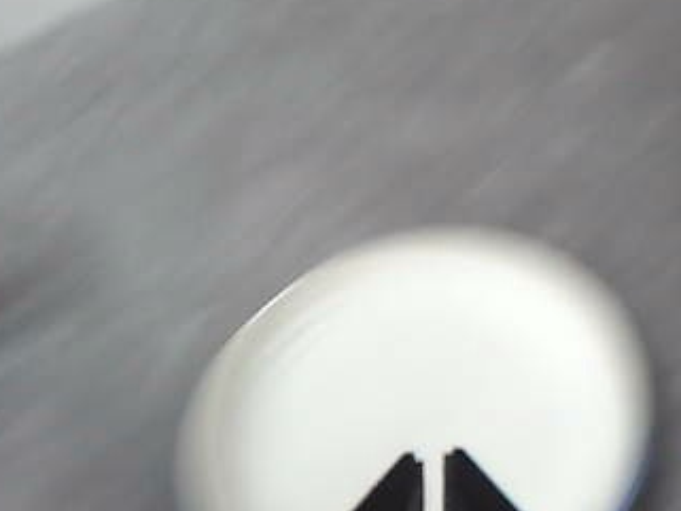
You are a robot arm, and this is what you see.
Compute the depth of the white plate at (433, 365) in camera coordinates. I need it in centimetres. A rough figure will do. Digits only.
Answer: 48
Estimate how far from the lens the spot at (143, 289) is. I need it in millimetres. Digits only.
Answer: 577
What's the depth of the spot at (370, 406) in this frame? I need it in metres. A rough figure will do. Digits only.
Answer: 0.47
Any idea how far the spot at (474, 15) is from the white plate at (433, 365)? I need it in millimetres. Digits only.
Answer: 357
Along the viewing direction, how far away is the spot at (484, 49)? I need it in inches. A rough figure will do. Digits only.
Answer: 28
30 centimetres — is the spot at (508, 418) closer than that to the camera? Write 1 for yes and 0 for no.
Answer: 0
